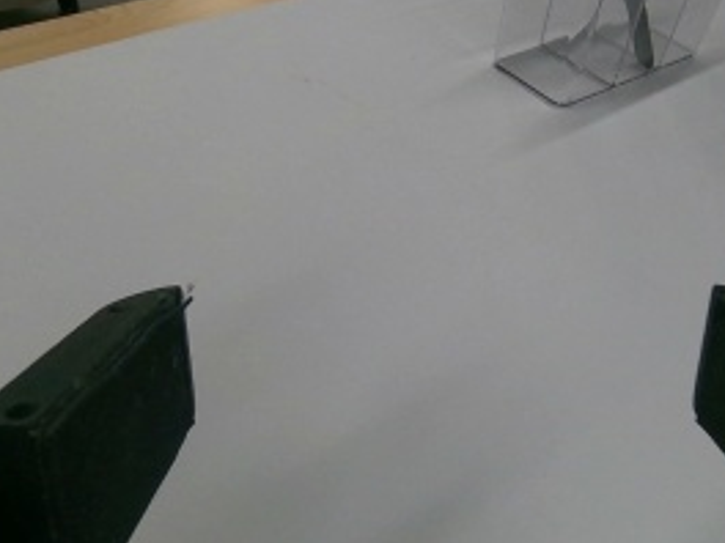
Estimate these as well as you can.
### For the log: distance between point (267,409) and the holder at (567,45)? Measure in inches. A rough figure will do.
approx. 9 inches

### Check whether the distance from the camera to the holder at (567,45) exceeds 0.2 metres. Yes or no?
yes

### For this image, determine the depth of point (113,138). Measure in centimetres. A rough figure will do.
approx. 30 centimetres

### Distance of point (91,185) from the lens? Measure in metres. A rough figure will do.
approx. 0.27 metres

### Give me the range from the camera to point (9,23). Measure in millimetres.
approx. 1616 millimetres

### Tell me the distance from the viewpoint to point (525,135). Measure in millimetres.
approx. 306 millimetres

